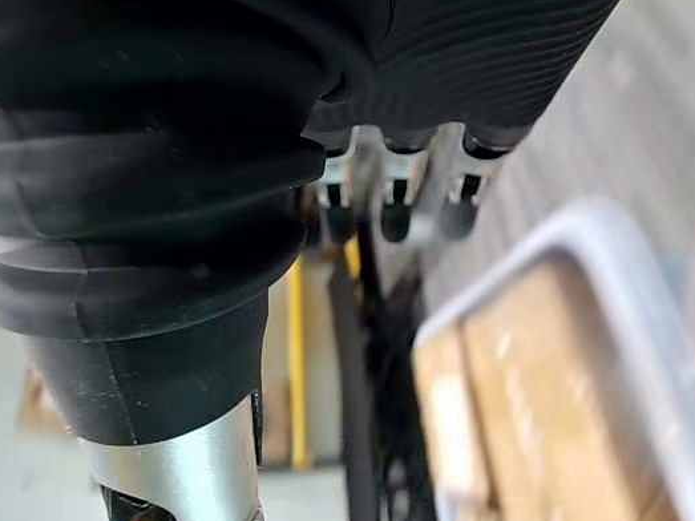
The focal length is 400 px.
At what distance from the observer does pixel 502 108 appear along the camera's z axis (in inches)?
3.68

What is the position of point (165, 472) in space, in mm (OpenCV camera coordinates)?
(-36, 42, 77)

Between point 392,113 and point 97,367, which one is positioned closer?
point 97,367

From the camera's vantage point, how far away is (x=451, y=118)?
97 millimetres

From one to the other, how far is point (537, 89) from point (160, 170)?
0.255ft

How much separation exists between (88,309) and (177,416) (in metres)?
0.03

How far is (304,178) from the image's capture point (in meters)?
0.07

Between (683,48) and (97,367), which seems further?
(683,48)

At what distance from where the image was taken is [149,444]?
73mm

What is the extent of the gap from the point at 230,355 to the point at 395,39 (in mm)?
61

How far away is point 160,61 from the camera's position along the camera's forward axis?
0.152 feet

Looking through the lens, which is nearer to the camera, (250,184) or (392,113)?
(250,184)

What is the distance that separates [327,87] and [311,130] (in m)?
0.04

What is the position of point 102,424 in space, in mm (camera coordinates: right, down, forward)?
(-43, 29, 70)

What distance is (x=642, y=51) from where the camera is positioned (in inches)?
28.59

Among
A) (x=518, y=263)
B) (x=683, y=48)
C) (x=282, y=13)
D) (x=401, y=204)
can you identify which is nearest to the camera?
(x=282, y=13)

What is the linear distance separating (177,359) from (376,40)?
6.2 centimetres

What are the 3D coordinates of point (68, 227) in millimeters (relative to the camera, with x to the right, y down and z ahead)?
(-35, -4, 51)

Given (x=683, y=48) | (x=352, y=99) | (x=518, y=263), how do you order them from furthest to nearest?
(x=683, y=48) > (x=518, y=263) > (x=352, y=99)

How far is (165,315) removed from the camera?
58 millimetres

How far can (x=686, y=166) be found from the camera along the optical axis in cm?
65.5

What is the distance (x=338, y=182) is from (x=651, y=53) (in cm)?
84.2

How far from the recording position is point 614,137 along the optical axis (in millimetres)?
783
